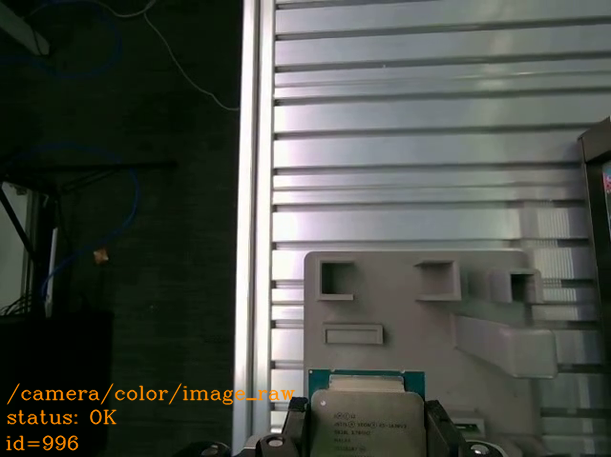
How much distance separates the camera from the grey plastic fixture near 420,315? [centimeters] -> Maybe 36.2 cm.
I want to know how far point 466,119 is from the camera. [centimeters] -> 39.5 cm from the camera.
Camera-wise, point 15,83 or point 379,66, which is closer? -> point 379,66
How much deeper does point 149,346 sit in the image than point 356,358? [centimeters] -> Point 149,346 sits 85.5 cm further back.
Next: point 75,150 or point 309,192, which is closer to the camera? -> Point 309,192 is closer.
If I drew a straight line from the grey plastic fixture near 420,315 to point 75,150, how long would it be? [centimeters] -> I'd say 140.3 cm.
